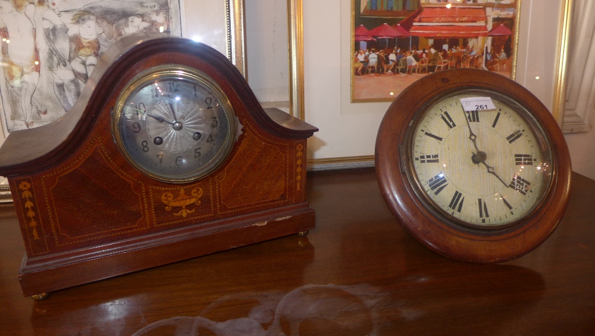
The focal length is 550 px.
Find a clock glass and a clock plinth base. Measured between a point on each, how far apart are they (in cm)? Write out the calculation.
Clock glass: pixel (479, 160), depth ≈ 60.9 cm
Clock plinth base: pixel (161, 250), depth ≈ 59.6 cm
Offset in the image plane ≈ 36.3 cm
Depth offset = 60.9 - 59.6 = 1.3 cm
Straight-line distance = √(offset in the image plane² + depth offset²) = √(36.3² + 1.3²) = 36.3 cm
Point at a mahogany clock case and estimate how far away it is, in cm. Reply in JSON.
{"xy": [429, 215], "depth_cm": 58.6}
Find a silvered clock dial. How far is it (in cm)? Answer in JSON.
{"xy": [174, 123], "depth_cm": 57.1}
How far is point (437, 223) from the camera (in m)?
0.58
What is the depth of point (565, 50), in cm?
90.9
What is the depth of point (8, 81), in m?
0.73
